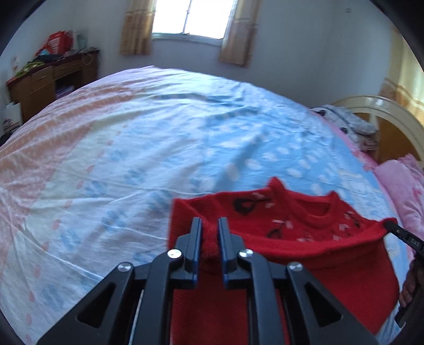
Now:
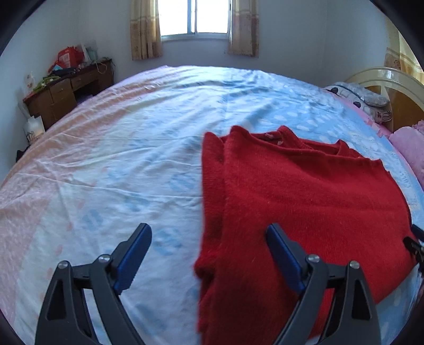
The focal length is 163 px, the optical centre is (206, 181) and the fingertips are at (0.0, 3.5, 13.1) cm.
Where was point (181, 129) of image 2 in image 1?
[149, 171]
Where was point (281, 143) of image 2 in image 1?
[271, 206]
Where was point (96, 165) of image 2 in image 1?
[48, 213]
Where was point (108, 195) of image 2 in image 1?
[63, 270]
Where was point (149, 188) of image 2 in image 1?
[107, 267]
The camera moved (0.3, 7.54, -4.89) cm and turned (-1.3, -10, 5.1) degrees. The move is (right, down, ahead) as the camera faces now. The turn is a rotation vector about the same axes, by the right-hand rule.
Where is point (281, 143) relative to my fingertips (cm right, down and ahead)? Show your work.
In image 1: (271, 206)
Lens distortion: too large to triangulate
Depth by eye ≈ 22.6 cm
Right of the camera ≈ 11.5 cm
Down from the camera ≈ -5.7 cm
From the fingertips = (right, down, depth) - fingertips = (11.5, -5.7, 22.6) - (0.0, 3.5, 13.1) = (11.5, -9.2, 9.5) cm
Is that point where the fingertips would close? no
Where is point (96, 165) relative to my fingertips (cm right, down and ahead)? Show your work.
In image 1: (48, 213)
Lens distortion: too large to triangulate
Depth by eye ≈ 20.0 cm
Right of the camera ≈ -16.4 cm
Down from the camera ≈ -2.4 cm
From the fingertips = (right, down, depth) - fingertips = (-16.4, -2.4, 20.0) - (0.0, 3.5, 13.1) = (-16.4, -5.9, 6.9) cm
Is that point where the fingertips would close? no
